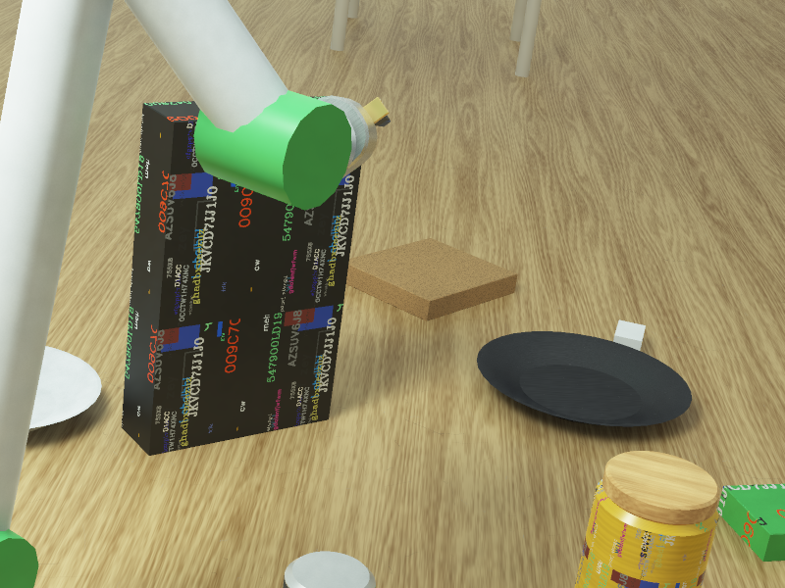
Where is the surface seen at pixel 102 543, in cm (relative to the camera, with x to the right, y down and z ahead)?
(-21.7, 18.7, 102.8)

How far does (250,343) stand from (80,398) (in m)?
0.163

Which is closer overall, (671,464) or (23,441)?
(23,441)

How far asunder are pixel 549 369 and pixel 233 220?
0.448 metres

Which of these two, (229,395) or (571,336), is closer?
(229,395)

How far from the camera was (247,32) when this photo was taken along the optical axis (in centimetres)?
76.2

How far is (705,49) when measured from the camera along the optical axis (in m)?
3.364

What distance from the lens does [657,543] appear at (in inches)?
35.46

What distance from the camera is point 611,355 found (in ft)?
4.778

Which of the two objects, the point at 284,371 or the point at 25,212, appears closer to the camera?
the point at 25,212

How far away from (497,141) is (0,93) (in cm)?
80.0

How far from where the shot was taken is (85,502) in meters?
1.078

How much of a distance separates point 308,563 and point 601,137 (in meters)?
1.707

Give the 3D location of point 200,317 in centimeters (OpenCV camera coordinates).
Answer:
(-15.9, 1.9, 113.4)

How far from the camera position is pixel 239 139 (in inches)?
29.78

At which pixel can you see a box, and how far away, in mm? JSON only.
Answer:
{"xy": [429, 278], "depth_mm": 1567}

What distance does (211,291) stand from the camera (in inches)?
44.51

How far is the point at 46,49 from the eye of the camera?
2.403 feet
